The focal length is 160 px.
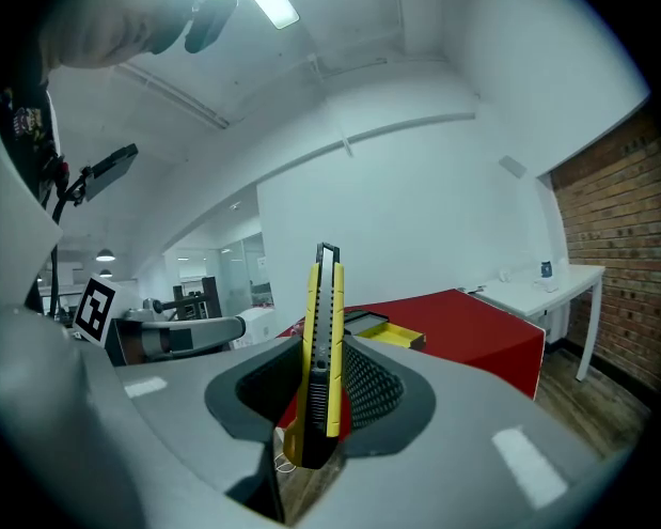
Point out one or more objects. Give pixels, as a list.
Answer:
- white desk [540, 283]
- box [383, 332]

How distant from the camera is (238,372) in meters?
0.057

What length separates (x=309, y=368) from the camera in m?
0.096

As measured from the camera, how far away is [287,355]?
86 mm

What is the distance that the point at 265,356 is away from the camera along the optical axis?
0.076m

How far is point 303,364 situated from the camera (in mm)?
97

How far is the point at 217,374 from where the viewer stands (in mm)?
53
